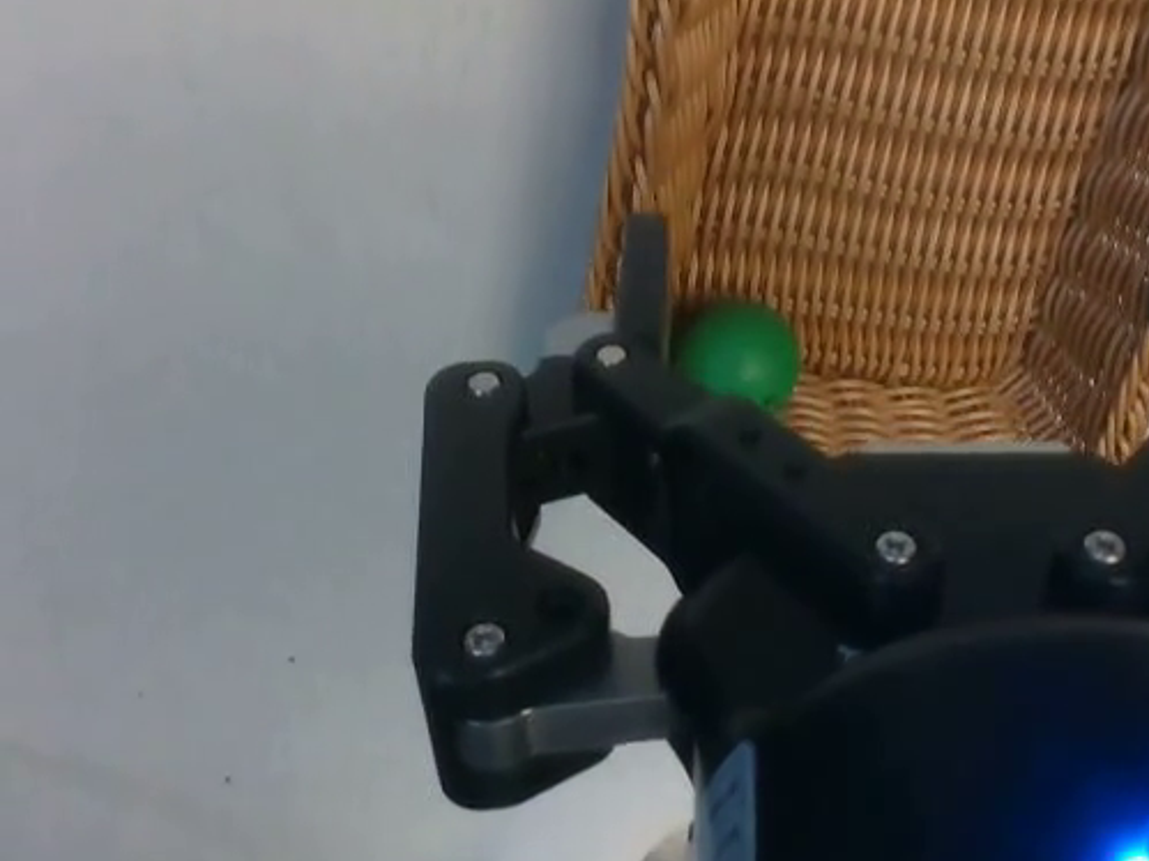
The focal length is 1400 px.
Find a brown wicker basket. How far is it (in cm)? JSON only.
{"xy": [933, 88], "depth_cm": 45.1}
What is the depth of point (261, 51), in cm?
45.4
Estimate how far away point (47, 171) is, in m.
0.476
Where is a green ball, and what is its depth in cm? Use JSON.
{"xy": [740, 346], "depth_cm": 47.0}
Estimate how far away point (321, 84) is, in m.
0.460
